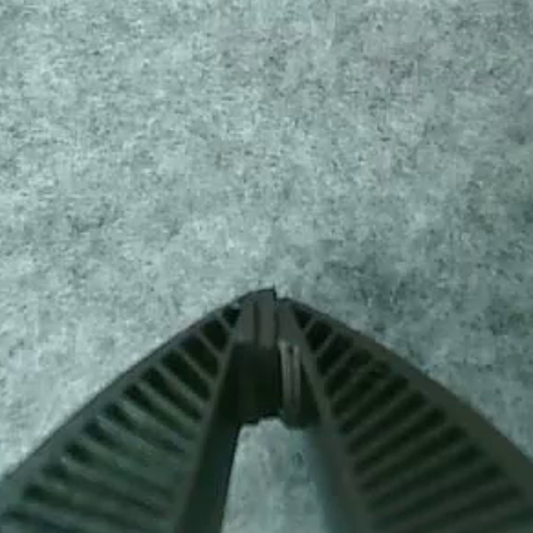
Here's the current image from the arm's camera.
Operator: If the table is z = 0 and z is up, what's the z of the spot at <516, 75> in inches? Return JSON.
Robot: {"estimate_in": 0.0}
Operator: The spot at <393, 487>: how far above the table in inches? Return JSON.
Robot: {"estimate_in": 2.6}
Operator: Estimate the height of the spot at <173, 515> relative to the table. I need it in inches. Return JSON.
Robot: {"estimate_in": 2.8}
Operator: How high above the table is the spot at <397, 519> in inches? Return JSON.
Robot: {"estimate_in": 2.8}
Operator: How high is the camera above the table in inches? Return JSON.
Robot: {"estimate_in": 6.4}
